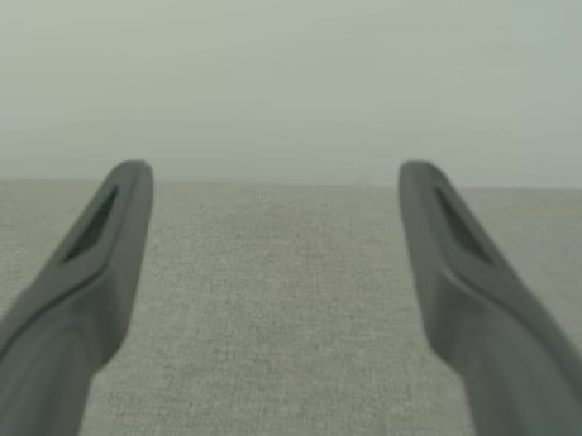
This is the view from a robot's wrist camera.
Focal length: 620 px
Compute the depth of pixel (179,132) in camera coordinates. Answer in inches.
~27.3 in
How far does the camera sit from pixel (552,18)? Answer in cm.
~60.7 cm
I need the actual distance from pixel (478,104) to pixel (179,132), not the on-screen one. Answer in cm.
~33.1 cm
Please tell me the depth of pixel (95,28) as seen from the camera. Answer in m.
~0.646 m
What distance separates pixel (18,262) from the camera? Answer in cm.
~40.0 cm
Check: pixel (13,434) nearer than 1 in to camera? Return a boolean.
false
